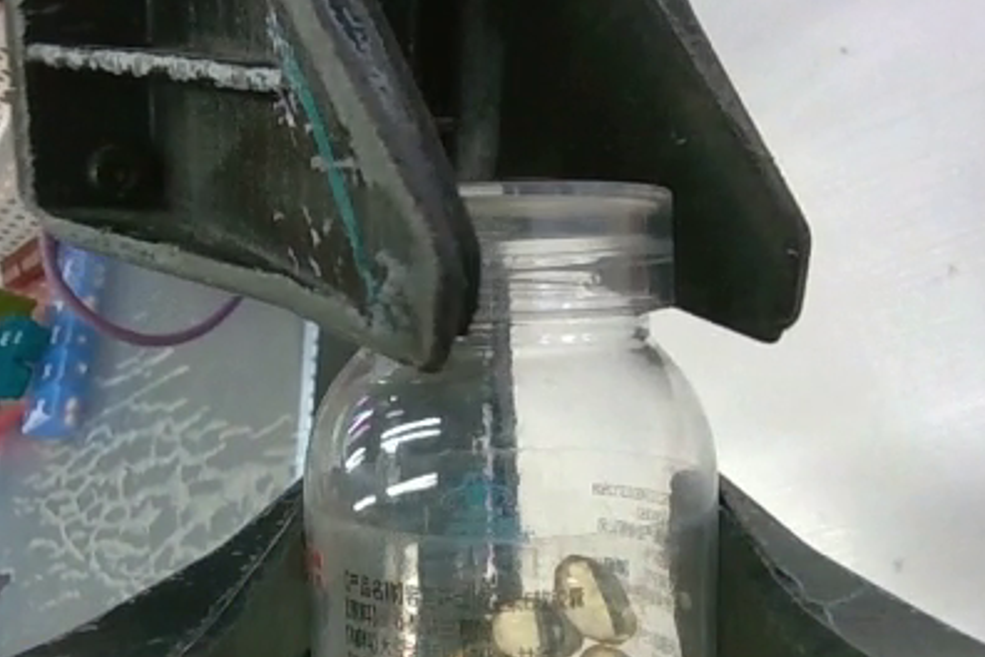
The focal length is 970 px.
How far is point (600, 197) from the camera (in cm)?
10.2
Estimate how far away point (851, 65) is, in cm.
39.3
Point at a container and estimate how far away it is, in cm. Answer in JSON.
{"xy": [513, 501], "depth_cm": 9.9}
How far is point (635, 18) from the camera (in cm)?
12.2
